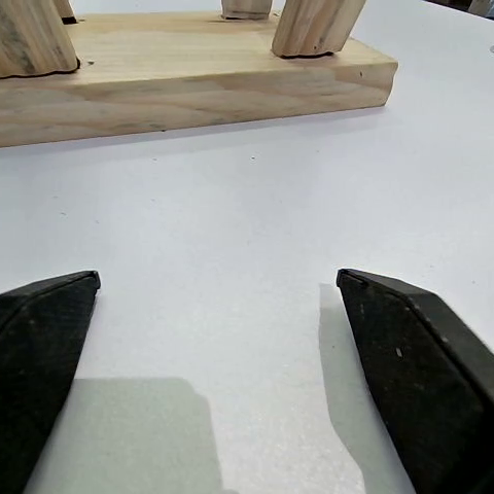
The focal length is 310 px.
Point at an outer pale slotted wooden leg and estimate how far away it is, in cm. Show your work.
Pixel: (315, 26)
Opposite edges: (278, 28), (352, 28)
Apparent size = 352 - 278 = 74 px
Physical size: about 4.1 cm
Depth = focal length * physical size / apparent size = 310 * 4.1 / 74 = 17.2 cm
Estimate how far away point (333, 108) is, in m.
0.187
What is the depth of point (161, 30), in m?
0.207
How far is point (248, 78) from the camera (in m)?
0.162
